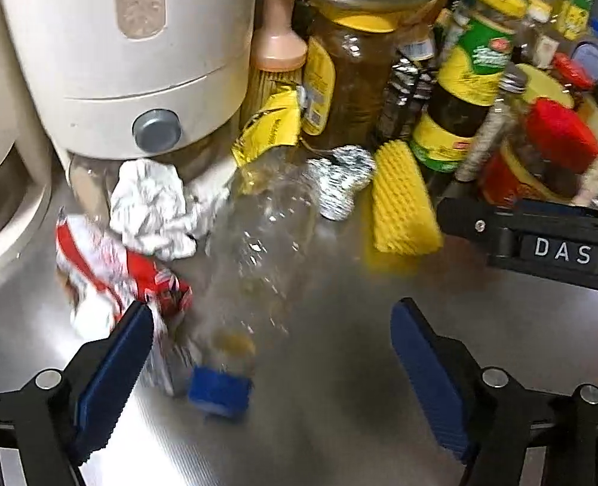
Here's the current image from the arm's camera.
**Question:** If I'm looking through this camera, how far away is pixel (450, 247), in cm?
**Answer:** 28.4 cm

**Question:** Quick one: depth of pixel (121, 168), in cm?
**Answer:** 19.3 cm

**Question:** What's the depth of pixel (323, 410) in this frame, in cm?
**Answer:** 20.2 cm

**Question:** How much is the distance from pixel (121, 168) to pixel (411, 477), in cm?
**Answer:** 25.3 cm

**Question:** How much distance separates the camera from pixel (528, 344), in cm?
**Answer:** 24.3 cm

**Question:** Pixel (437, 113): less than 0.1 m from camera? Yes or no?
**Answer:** no

